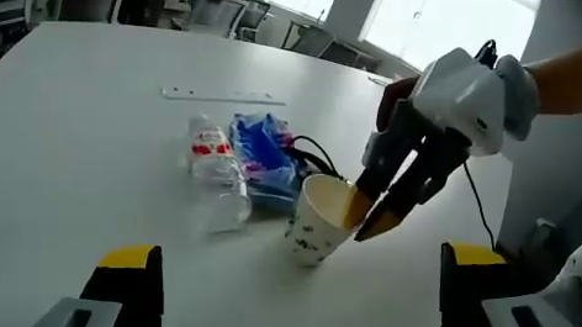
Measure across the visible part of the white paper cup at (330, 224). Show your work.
Physical span ~ 5.2 cm
Edges: (296, 212), (349, 231)
Span in the image = sqrt((349 - 296)**2 + (231 - 212)**2) = 56 px
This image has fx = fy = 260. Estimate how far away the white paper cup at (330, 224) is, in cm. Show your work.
Distance from the camera = focal length * physical span / span in the image = 260 * 5.2 / 56 = 24.1 cm
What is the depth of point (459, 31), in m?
2.076
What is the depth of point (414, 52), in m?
2.475
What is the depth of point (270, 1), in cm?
422.0
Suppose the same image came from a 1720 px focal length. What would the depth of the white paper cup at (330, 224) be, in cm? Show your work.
Distance from the camera = focal length * physical span / span in the image = 1720 * 5.2 / 56 = 159.7 cm
